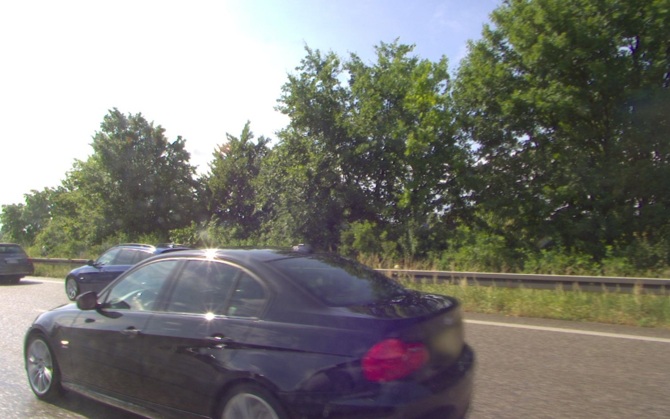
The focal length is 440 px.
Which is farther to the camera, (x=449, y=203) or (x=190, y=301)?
(x=449, y=203)

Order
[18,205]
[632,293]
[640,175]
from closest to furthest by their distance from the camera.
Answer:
[632,293]
[640,175]
[18,205]

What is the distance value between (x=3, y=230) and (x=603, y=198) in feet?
152

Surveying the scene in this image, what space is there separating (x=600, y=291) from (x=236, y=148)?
1941cm

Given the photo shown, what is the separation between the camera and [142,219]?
75.2 ft

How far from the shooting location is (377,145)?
1615cm

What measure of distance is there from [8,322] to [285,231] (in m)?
9.85

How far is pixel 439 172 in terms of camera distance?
15.4 m

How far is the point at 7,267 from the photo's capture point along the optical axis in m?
14.8

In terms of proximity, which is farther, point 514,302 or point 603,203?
point 603,203

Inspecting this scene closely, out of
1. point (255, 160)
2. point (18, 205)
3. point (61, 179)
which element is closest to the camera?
point (255, 160)

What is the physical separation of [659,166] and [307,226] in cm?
1087

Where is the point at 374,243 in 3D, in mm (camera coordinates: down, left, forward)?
(1151, -1339, 15152)

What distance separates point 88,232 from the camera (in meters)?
24.2

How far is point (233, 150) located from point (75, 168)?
40.3 ft

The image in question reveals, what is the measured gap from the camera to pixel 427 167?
15.3m

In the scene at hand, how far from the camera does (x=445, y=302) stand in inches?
389

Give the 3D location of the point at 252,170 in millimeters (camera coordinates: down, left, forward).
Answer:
(-1951, 4396, 22929)

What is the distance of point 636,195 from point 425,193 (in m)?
5.88

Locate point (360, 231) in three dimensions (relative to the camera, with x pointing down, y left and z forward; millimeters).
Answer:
(691, -824, 14572)

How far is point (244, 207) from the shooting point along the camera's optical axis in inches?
878

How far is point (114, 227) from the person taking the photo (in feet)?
77.0
